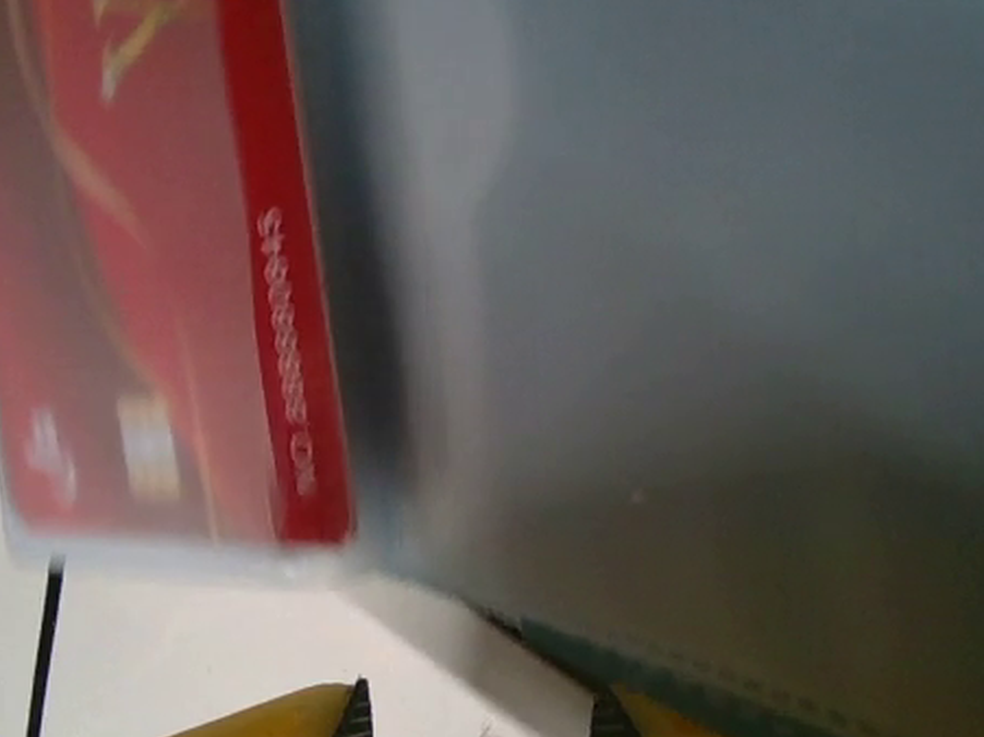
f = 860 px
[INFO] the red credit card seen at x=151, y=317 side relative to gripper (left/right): left
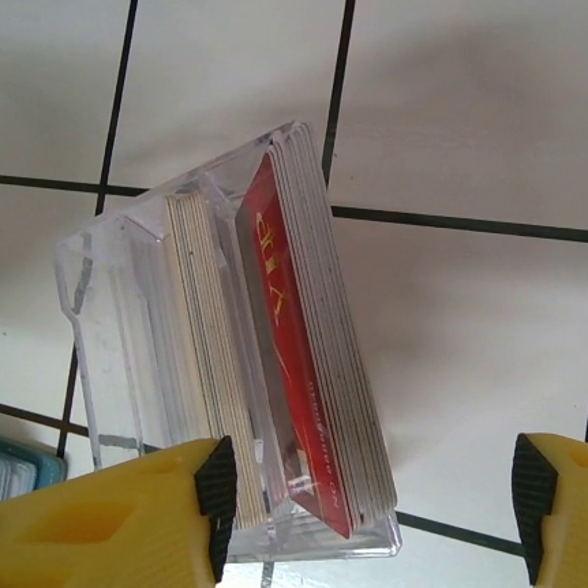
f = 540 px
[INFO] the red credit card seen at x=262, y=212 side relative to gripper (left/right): left
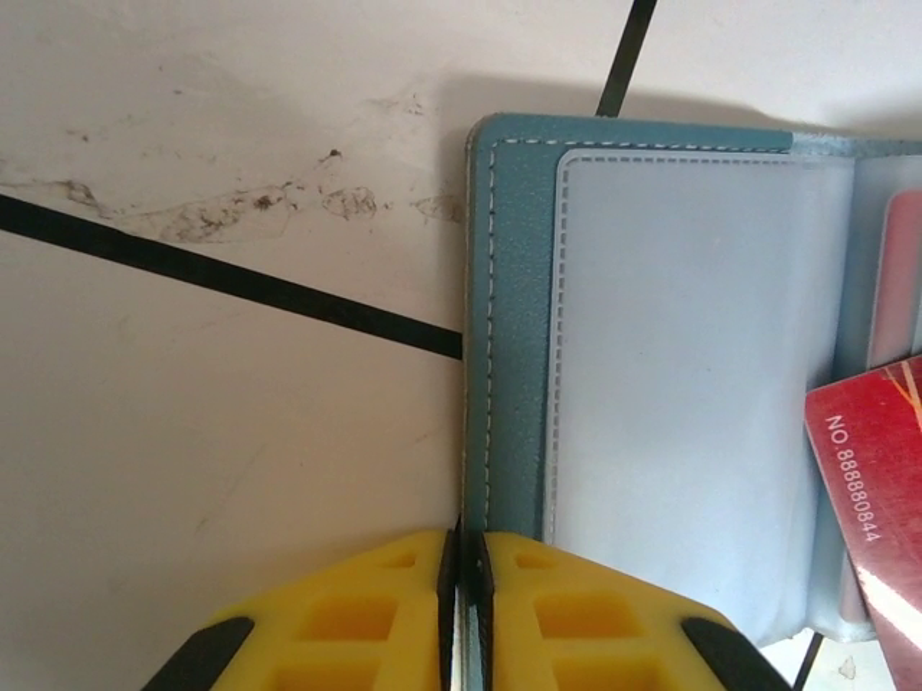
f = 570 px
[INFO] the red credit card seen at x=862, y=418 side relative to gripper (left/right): right
